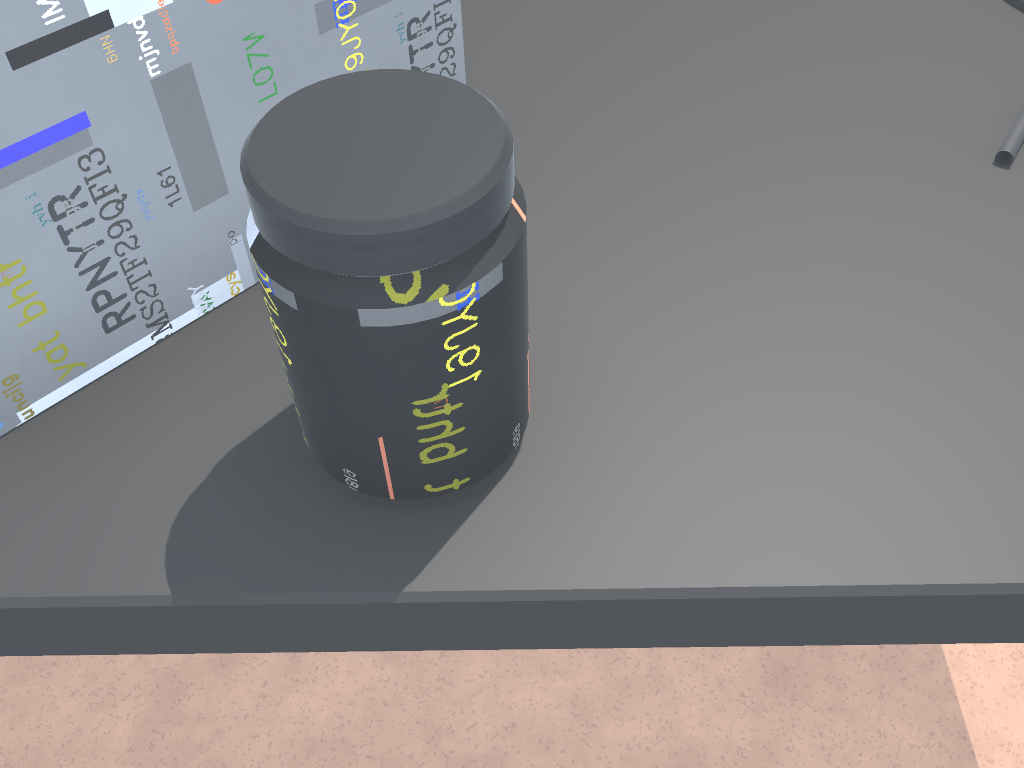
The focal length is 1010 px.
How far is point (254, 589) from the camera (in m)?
0.26
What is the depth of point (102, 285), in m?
0.29
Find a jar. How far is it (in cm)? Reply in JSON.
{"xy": [394, 276], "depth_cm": 21.2}
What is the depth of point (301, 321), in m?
0.22
